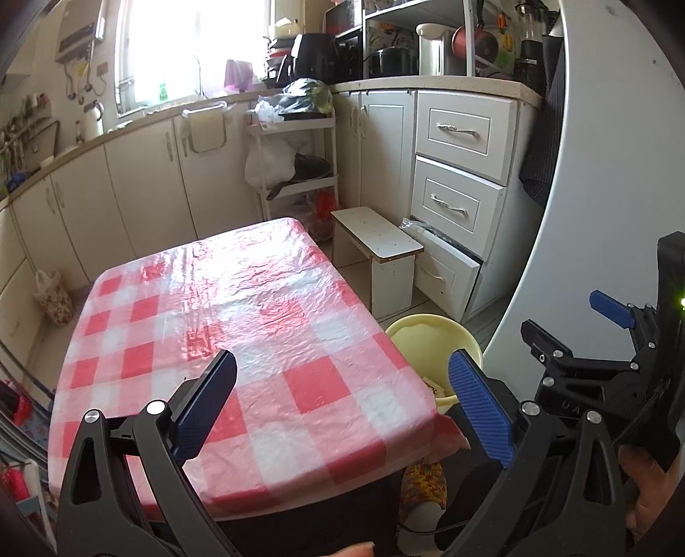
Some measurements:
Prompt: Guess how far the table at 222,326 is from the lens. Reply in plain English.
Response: Close to 317 millimeters.

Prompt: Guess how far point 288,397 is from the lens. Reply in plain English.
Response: Close to 238 millimeters.

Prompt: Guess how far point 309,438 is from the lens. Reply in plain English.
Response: Close to 201 millimeters.

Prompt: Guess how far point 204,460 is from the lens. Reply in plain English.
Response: Close to 173 millimeters.

